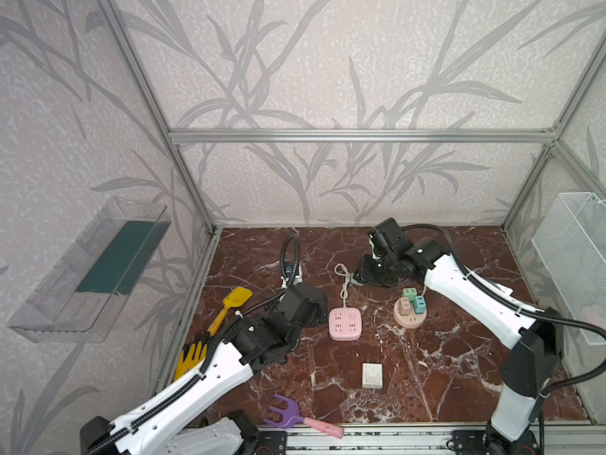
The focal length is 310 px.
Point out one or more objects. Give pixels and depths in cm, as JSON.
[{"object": "yellow toy shovel", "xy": [233, 298], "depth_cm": 101.5}, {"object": "aluminium base rail", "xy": [564, 449], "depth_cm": 76.7}, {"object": "white USB charger plug", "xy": [371, 374], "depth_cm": 84.4}, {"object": "purple pink garden fork", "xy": [291, 418], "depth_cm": 78.0}, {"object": "aluminium frame", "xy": [177, 137], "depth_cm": 95.7}]
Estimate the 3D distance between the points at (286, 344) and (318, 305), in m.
0.086
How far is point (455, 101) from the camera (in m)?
0.913
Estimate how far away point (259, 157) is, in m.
1.048
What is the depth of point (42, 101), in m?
0.585
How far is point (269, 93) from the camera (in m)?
0.890
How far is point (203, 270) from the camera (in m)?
1.133
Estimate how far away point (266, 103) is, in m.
0.912
